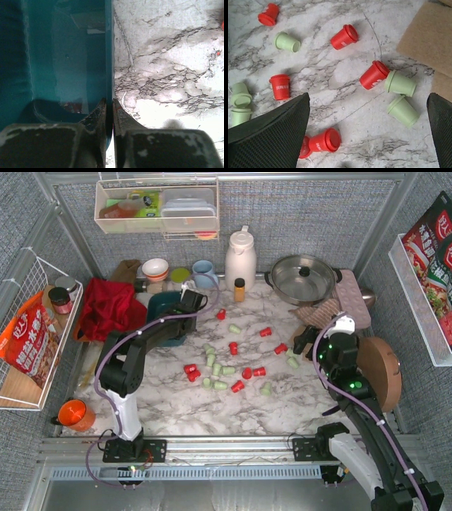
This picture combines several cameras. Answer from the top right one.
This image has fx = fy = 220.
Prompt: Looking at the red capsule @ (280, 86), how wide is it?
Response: 1.1 inches wide.

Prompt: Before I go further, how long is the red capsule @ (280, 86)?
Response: My estimate is 1.8 inches.

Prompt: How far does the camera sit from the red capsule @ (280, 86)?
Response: Somewhere near 15.3 inches.

